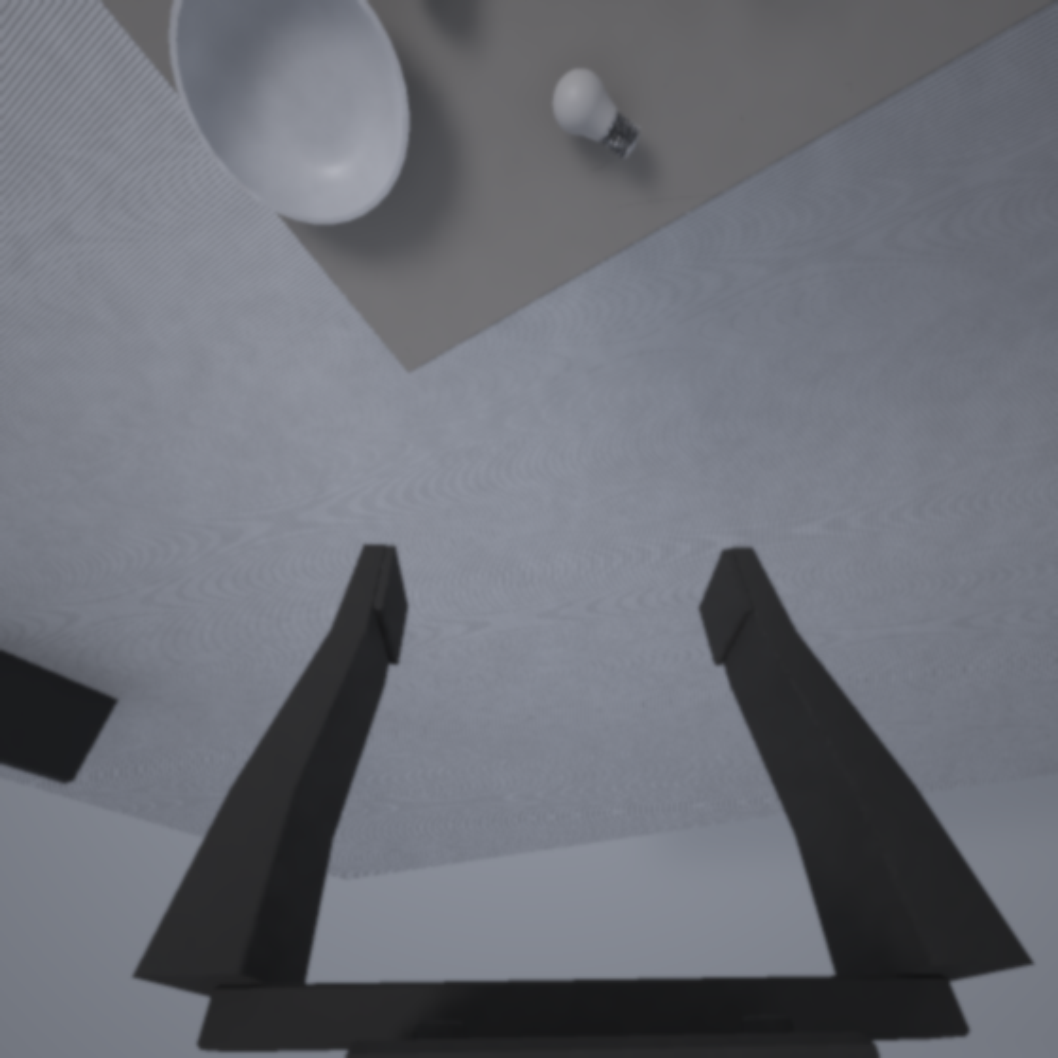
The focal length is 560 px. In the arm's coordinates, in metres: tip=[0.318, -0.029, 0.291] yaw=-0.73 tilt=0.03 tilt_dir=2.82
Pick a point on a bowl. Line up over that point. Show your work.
Bowl: pixel (293, 101)
Where the gripper would land: (544, 183)
Error right in the image ≈ -0.135 m
Error up in the image ≈ 0.036 m
Image right, in the arm's axes = (cos(yaw), sin(yaw)) = (cos(-0.73), sin(-0.73)) = (0.745, -0.667)
Image up, in the arm's axes = (-sin(yaw), cos(yaw)) = (0.667, 0.745)
Move = error right * image right + error up * image up = -0.135 * (0.745, -0.667) + 0.036 * (0.667, 0.745) = (-0.077, 0.117) m
Goal = tip + move = (0.318, -0.029) + (-0.077, 0.117) = (0.241, 0.088) m
Length of the move = sqrt((-0.077)^2 + 0.117^2) = 0.140 m
Lined up to begin with (within 0.02 m)? 0.140 >= 0.02, so no
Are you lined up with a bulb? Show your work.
Bulb: pixel (592, 112)
Where the gripper would land: (544, 183)
Error right in the image ≈ 0.023 m
Error up in the image ≈ 0.039 m
Image right, in the arm's axes = (cos(yaw), sin(yaw)) = (cos(-0.73), sin(-0.73)) = (0.745, -0.667)
Image up, in the arm's axes = (-sin(yaw), cos(yaw)) = (0.667, 0.745)
Move = error right * image right + error up * image up = 0.023 * (0.745, -0.667) + 0.039 * (0.667, 0.745) = (0.043, 0.014) m
Goal = tip + move = (0.318, -0.029) + (0.043, 0.014) = (0.361, -0.015) m
Length of the move = sqrt(0.043^2 + 0.014^2) = 0.045 m
Lined up (within 0.02 m)? 0.045 >= 0.02, so no
